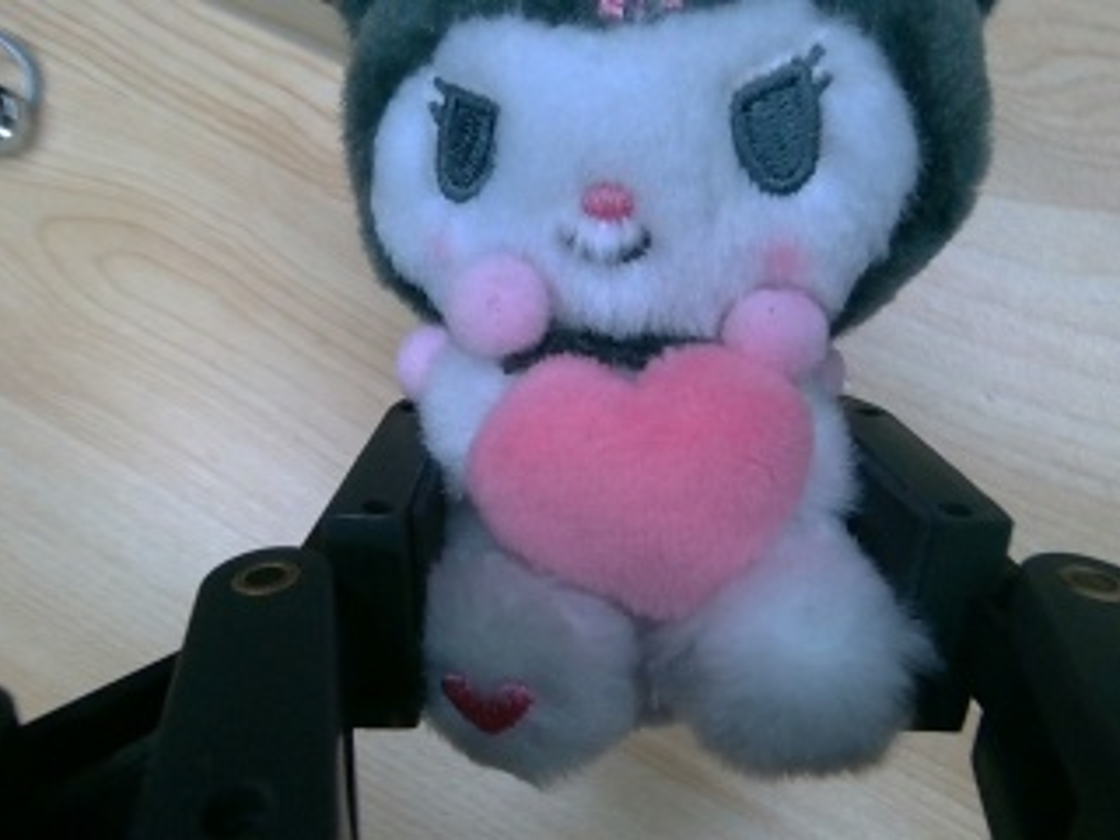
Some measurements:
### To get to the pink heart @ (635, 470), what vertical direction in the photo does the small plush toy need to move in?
down

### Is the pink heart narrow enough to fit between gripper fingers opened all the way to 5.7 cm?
Yes

